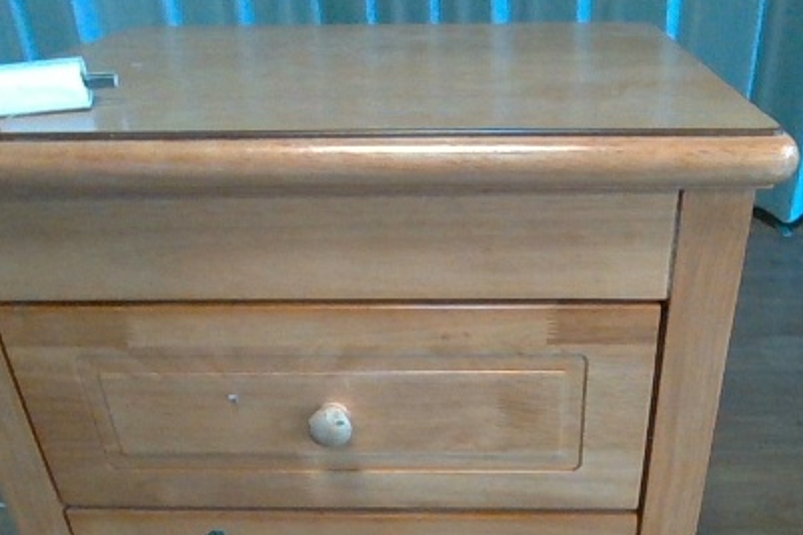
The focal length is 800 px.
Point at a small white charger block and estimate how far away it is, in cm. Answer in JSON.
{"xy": [49, 83], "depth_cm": 41.0}
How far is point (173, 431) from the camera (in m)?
0.478
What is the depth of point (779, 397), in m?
1.072
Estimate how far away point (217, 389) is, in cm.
46.2
